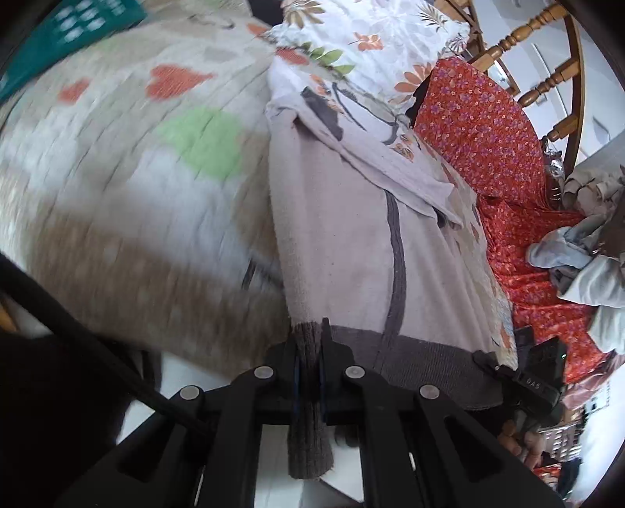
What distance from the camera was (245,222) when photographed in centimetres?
18.8

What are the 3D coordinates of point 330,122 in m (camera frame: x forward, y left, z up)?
(0.264, -0.026, 0.175)

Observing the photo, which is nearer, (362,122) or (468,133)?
(362,122)

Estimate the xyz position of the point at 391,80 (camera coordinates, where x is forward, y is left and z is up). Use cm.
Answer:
(44.2, -20.2, 44.9)

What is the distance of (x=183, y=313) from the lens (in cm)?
13.9

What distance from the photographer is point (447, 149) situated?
2.174 ft

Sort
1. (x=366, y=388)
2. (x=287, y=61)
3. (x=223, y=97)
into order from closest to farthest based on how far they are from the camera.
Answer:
(x=366, y=388), (x=223, y=97), (x=287, y=61)

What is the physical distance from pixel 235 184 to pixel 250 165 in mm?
29

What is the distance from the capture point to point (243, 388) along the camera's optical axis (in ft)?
0.23

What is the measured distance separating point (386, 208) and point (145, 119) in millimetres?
279

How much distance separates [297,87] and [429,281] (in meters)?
0.32

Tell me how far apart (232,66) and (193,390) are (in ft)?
1.28

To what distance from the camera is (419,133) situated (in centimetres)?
65.2

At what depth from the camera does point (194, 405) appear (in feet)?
0.20

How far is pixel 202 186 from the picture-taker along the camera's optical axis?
0.17 m

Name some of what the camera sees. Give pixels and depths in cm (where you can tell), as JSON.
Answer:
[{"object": "orange floral cloth", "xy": [484, 133], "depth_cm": 55.4}, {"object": "pale sweater", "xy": [344, 250]}, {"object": "floral pillow", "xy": [375, 43]}, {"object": "quilt", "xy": [117, 188], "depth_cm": 12.9}, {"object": "wooden chair", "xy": [555, 82]}]

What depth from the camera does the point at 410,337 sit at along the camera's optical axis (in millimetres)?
211

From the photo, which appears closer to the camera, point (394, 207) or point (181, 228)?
point (181, 228)
